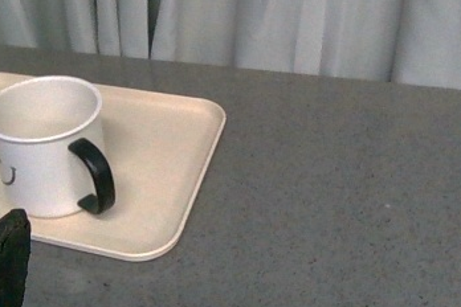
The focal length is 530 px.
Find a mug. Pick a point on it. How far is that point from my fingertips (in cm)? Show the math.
Where the fingertips would meet: at (247, 228), depth: about 10.0 cm
Mug: at (41, 122), depth: about 48.0 cm
Forward = object depth - fingertip depth = 48.0 - 10.0 = 38.0 cm
Right of the fingertips: about -15.7 cm
Down from the fingertips: about -1.1 cm
Distance = sqrt(forward^2 + right^2 + down^2) = sqrt(38.0^2 + (-15.7)^2 + (-1.1)^2) = 41.1 cm
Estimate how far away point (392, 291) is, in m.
0.380
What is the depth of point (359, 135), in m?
0.547
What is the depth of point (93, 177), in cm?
40.1
